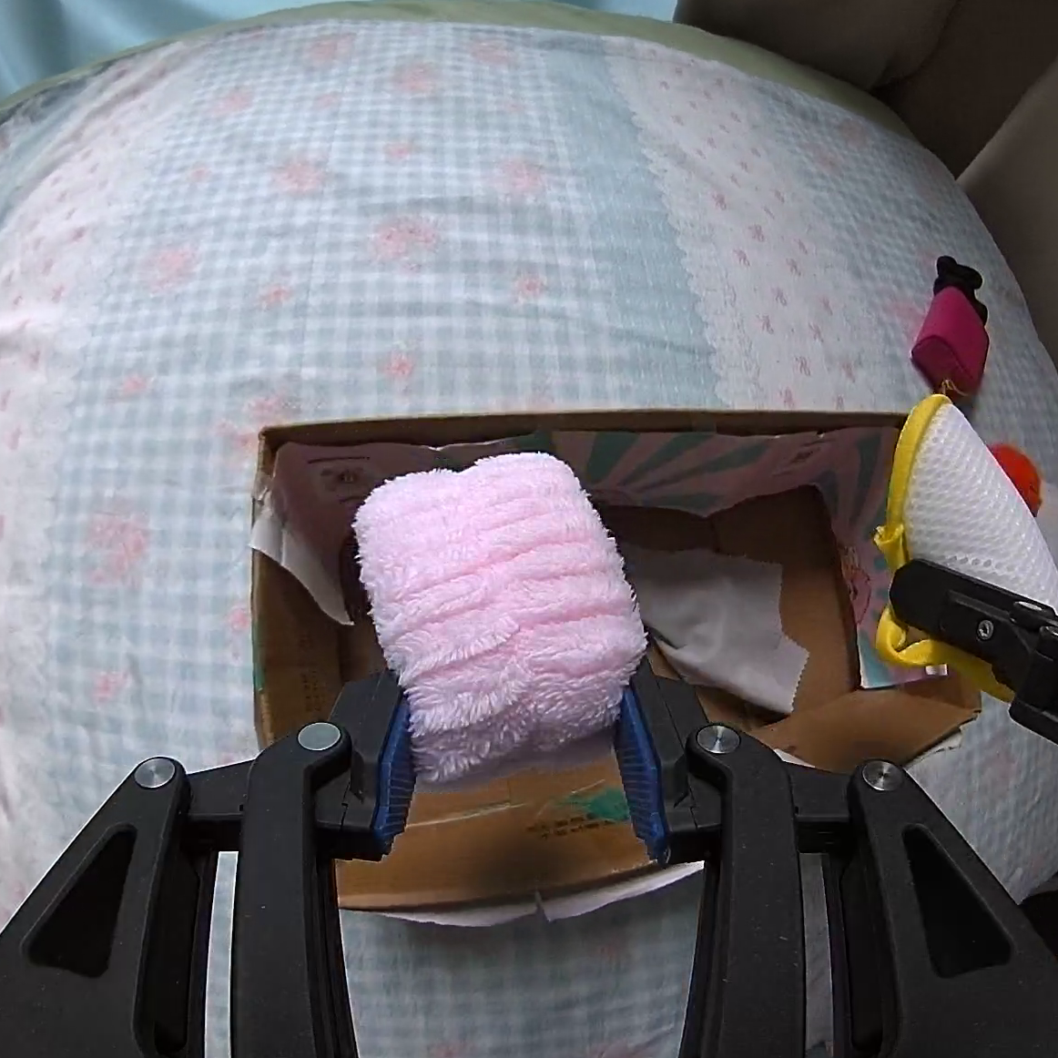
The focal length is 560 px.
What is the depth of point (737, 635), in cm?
28.3
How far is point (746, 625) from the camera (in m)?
0.29
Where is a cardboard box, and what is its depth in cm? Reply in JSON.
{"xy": [537, 832], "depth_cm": 19.5}
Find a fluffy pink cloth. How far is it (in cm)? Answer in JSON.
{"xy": [507, 623], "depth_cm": 10.2}
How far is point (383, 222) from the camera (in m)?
0.35
